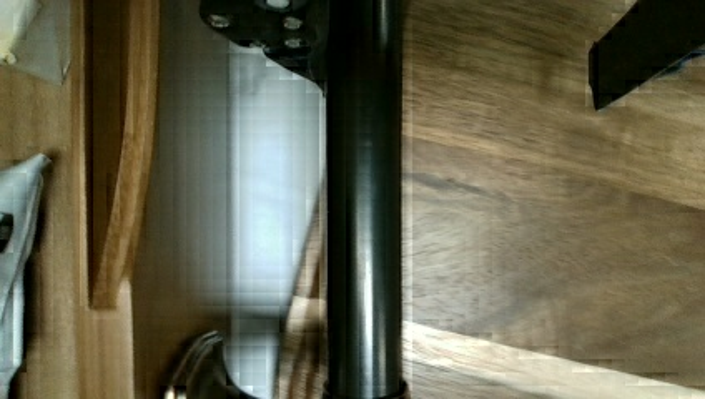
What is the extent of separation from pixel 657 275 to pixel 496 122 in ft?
0.297

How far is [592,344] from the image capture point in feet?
0.686

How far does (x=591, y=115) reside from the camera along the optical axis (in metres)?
0.208

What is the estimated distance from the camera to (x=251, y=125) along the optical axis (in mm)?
217

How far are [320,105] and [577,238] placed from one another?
119 mm

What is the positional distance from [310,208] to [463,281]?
0.070m

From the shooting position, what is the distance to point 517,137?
20.7cm

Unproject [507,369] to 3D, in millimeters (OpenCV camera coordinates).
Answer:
(60, 71, 208)

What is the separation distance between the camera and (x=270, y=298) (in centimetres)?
21.8

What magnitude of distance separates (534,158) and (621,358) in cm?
8.9

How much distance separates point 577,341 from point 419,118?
0.111m

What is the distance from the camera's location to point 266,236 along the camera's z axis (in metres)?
0.218

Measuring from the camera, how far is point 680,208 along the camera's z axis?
0.209 meters

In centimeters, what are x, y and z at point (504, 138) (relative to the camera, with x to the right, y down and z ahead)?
(5.8, -2.3, 20.7)

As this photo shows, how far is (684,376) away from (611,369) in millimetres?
31

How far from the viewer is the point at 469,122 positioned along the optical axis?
0.207 m

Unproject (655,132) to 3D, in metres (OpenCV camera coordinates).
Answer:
(0.120, -0.025, 0.209)

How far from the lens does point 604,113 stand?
0.208 m
